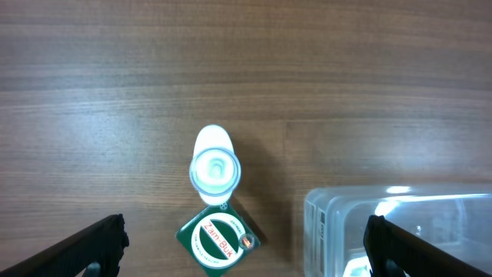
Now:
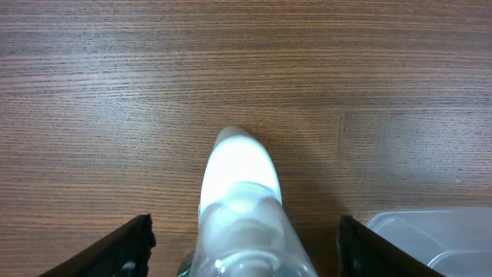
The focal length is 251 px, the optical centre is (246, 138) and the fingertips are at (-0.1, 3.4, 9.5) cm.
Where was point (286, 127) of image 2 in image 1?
[247, 133]
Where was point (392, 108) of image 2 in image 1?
[317, 120]
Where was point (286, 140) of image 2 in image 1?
[248, 142]
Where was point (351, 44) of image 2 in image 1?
[288, 80]
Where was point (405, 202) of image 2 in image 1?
[331, 183]
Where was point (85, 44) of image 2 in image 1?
[86, 82]
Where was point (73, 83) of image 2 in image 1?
[75, 106]
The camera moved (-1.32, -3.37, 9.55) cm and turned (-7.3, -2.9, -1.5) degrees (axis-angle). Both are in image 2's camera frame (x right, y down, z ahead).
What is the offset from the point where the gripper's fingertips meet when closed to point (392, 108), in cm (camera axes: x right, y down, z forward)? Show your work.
Match in image 1: (317, 120)
Lens distortion: small
With the camera's turn undone = (317, 120) rotated by (7.3, 2.9, 1.5) degrees = (333, 89)
Shift in x = 333 - 392 = -59 px
Pixels from centre = 333 - 246 = 87 px
Depth = (focal length * move right - pixels from centre * move ahead) / shift = (251 * (-1.32) - 87 * 9.55) / (-59) = (-331.32 - 830.85) / (-59) = -1162.17 / (-59) = 19.7 cm
Right of the camera: about 11.6 cm
Down from the camera: about -2.5 cm
From the fingertips = (right, down, depth) - fingertips = (11.6, -2.5, 19.7) - (-0.1, 3.4, 9.5) = (11.7, -5.9, 10.2) cm
If I closed now, would that point be between the fingertips? no
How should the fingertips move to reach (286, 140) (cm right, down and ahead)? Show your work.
Match in image 1: (248, 142)
Lens distortion: small
With the camera's turn undone = (248, 142) rotated by (7.3, 2.9, 1.5) degrees = (261, 110)
Shift in y = 110 - 140 = -30 px
Pixels from centre = 110 - 138 = -28 px
Depth = (focal length * move down - pixels from centre * move ahead) / shift = (251 * (-3.37) - (-28) * 9.55) / (-30) = (-845.87 - (-267.4)) / (-30) = -578.47 / (-30) = 19.3 cm
Right of the camera = (x - centre x) * depth / focal length = (286 - 246) * 19.3 / 251 = 3.1 cm
Down from the camera = (y - centre y) * depth / focal length = (140 - 138) * 19.3 / 251 = 0.2 cm
From the fingertips = (right, down, depth) - fingertips = (3.1, 0.2, 19.3) - (-0.1, 3.4, 9.5) = (3.2, -3.2, 9.8) cm
If I closed now, would that point be between the fingertips? no
